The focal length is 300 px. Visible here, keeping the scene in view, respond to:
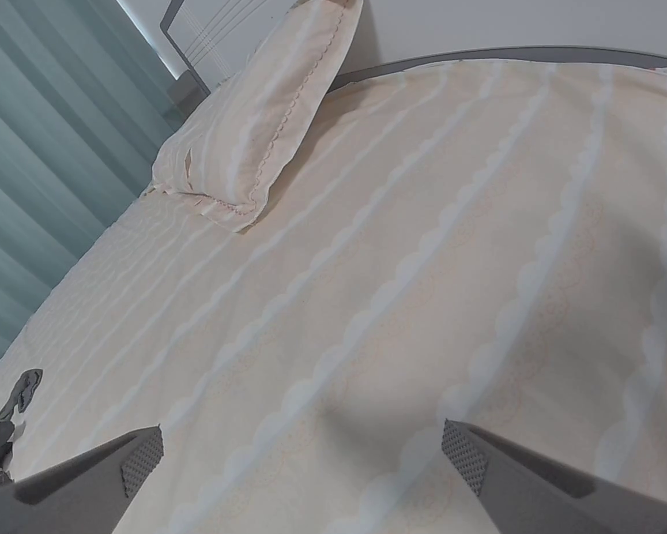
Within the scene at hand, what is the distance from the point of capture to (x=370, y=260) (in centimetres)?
22.7

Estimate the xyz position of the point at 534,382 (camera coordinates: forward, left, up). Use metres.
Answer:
(0.126, -0.099, -0.054)

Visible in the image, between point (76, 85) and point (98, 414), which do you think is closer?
point (98, 414)

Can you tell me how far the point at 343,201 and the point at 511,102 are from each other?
23.0cm

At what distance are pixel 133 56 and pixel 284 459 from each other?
165.6cm

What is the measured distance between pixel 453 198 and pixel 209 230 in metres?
0.31

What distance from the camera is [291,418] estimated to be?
0.542 ft

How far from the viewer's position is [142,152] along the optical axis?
47.77 inches

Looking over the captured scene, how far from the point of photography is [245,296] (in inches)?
10.28

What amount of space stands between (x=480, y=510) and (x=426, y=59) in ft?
1.79

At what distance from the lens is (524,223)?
19.3 cm

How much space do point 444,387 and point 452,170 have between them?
0.644ft

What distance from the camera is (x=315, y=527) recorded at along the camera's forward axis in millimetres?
118

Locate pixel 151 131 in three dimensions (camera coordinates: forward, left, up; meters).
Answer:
(1.224, 0.862, 0.674)

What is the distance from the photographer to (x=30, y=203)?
0.89 metres

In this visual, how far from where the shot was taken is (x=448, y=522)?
0.10m

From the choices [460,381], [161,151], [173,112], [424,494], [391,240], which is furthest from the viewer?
[173,112]

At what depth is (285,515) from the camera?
0.13 metres

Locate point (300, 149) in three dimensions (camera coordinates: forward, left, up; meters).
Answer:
(0.441, 0.048, 0.180)

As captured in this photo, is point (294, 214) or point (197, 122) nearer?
point (294, 214)

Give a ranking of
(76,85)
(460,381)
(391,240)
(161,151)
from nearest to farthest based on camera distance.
1. (460,381)
2. (391,240)
3. (161,151)
4. (76,85)

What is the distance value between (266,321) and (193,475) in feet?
0.41

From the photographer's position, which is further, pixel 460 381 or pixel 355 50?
pixel 355 50
